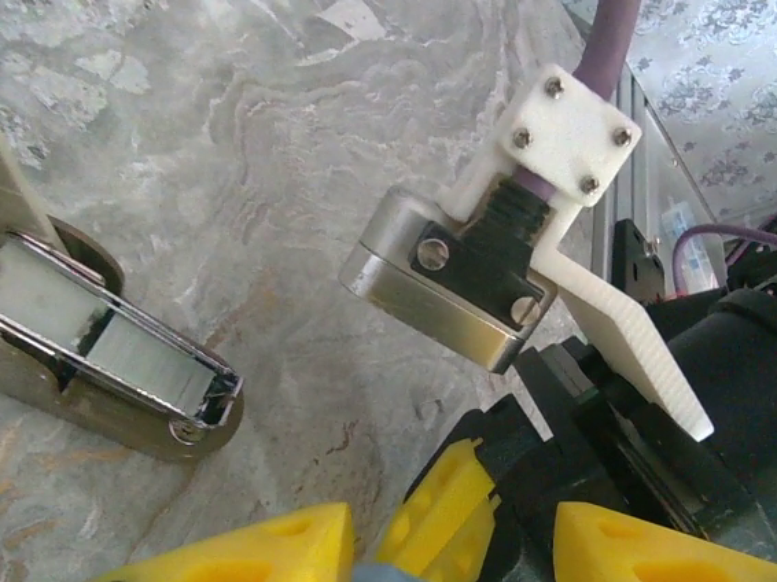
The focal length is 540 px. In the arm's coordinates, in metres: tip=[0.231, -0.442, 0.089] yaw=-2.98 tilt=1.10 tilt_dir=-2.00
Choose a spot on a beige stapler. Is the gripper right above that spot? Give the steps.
Beige stapler: pixel (87, 357)
Going straight down, the gripper lands at: (246, 537)
Gap right in the image ≈ -0.049 m
Gap up in the image ≈ 0.032 m
Image right, in the arm's axes = (cos(yaw), sin(yaw)) = (cos(-2.98), sin(-2.98)) = (-0.987, -0.161)
Image up, in the arm's axes = (-sin(yaw), cos(yaw)) = (0.161, -0.987)
Move = gap right × image right + gap up × image up = -0.049 × (-0.987, -0.161) + 0.032 × (0.161, -0.987) = (0.054, -0.024) m
New position = tip + move = (0.231, -0.442) + (0.054, -0.024) = (0.285, -0.466) m
Length of the move = √(0.054² + (-0.024)²) = 0.059 m
Lined up (within 0.02 m)? 0.059 ≥ 0.02, so no
